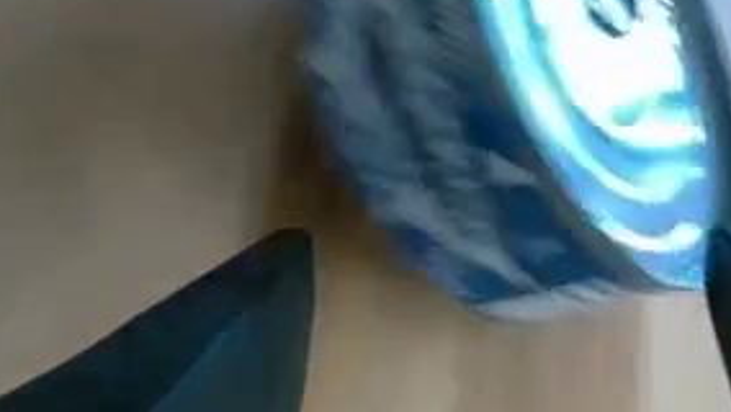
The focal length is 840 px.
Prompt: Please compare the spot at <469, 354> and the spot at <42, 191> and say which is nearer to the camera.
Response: the spot at <42, 191>

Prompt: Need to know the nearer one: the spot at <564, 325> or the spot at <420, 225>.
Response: the spot at <420, 225>

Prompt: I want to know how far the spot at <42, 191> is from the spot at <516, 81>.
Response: approx. 0.066 meters

